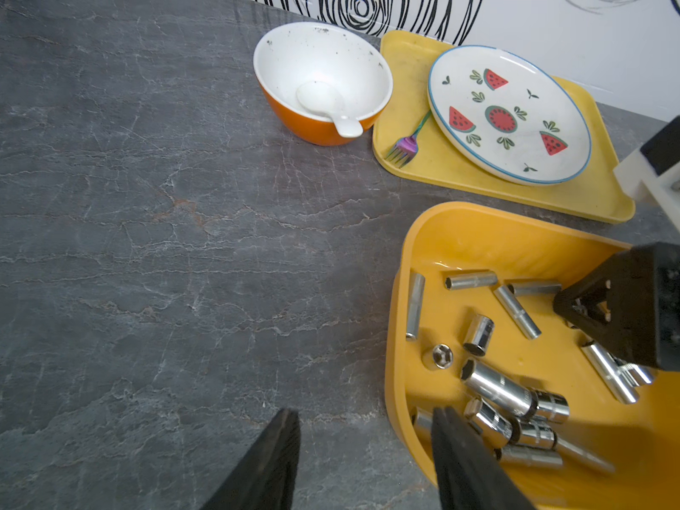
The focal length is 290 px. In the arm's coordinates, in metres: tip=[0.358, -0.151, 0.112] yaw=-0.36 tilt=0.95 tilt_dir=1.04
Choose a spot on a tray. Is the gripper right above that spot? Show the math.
Tray: at (446, 176)
Going straight down, the gripper lands at: (328, 415)
Gap right in the picture ≈ 0.109 m
Gap up in the picture ≈ 0.204 m
Picture right, in the arm's axes = (cos(yaw), sin(yaw)) = (cos(-0.36), sin(-0.36)) = (0.936, -0.352)
Picture up, in the arm's axes = (-sin(yaw), cos(yaw)) = (0.352, 0.936)
Move = gap right * picture right + gap up * picture up = 0.109 * (0.936, -0.352) + 0.204 * (0.352, 0.936) = (0.174, 0.153) m
New position = tip + move = (0.358, -0.151) + (0.174, 0.153) = (0.532, 0.002) m
Distance to move = sqrt(0.174^2 + 0.153^2) = 0.232 m
Lined up (within 0.02 m)? 0.232 >= 0.02, so no
